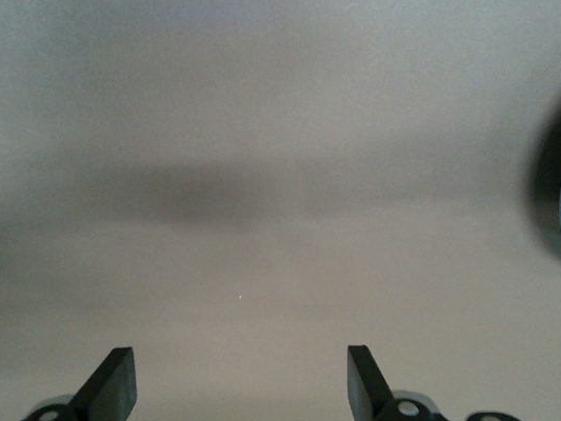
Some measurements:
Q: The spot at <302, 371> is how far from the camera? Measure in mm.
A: 354
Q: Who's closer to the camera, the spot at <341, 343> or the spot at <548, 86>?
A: spot at <548, 86>
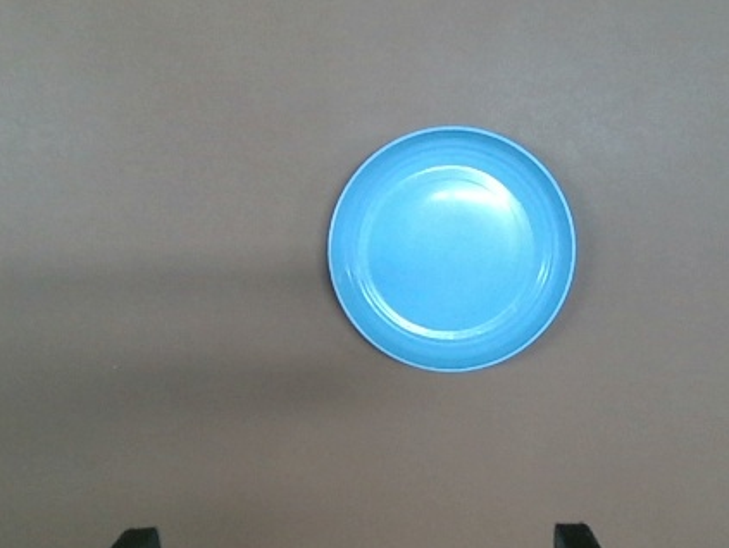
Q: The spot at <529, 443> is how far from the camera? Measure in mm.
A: 570
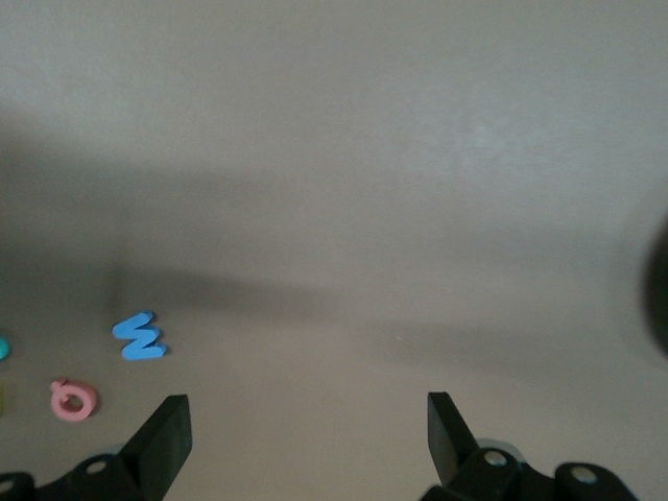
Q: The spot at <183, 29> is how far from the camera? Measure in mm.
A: 276
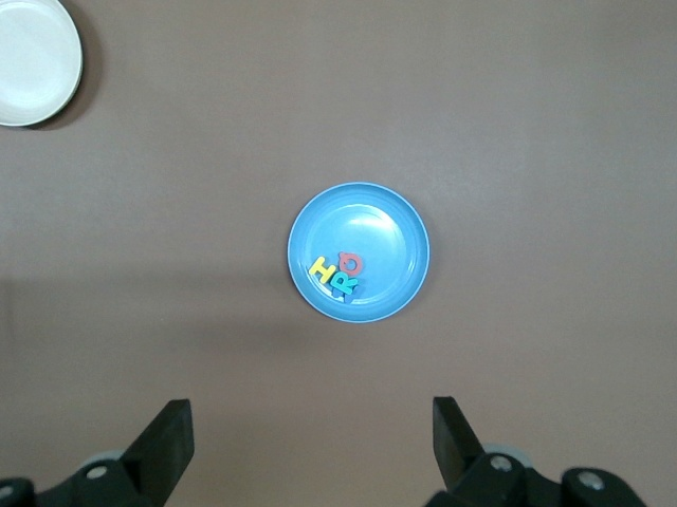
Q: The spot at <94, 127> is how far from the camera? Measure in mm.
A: 594
